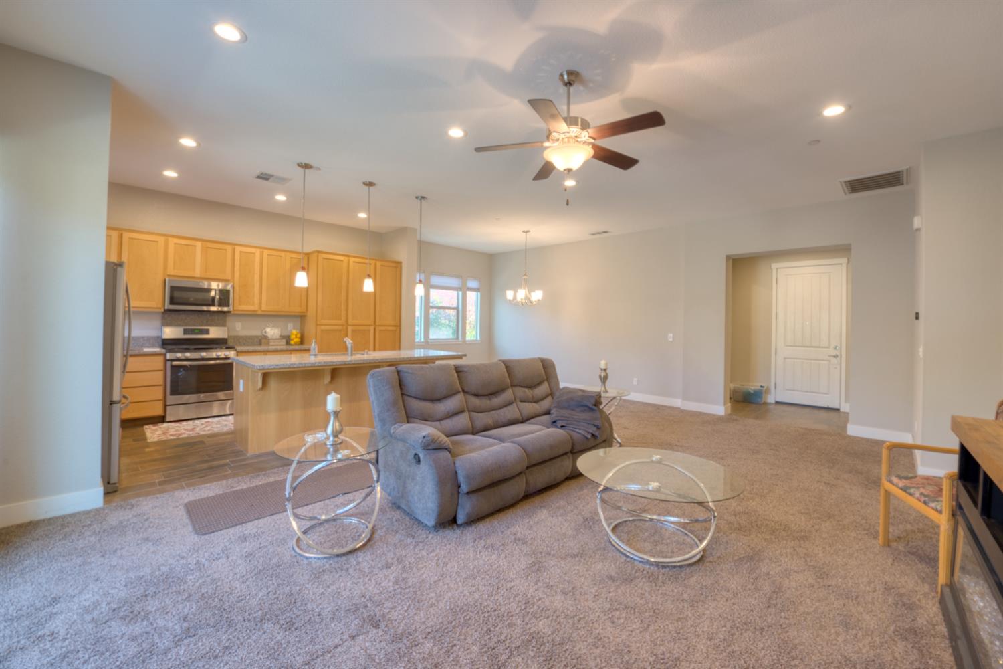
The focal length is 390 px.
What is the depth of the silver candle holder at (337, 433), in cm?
235.3
